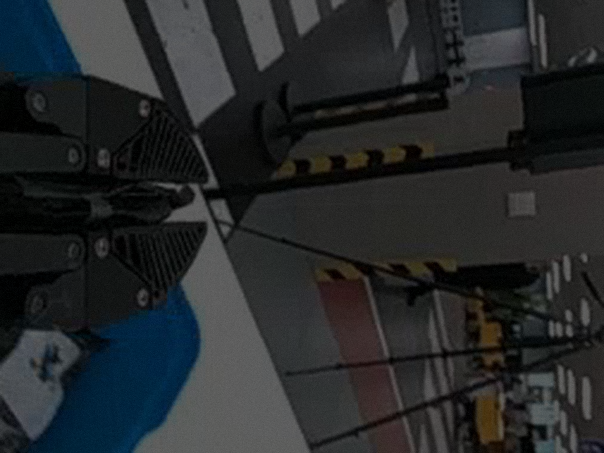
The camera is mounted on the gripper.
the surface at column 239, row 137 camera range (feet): 8
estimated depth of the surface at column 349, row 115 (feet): 8
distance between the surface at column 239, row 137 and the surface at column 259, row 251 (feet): 2
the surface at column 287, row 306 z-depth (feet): 9
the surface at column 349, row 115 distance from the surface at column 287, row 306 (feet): 3
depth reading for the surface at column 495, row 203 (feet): 8
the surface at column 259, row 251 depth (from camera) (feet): 8
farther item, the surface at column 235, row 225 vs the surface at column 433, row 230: surface at column 433, row 230
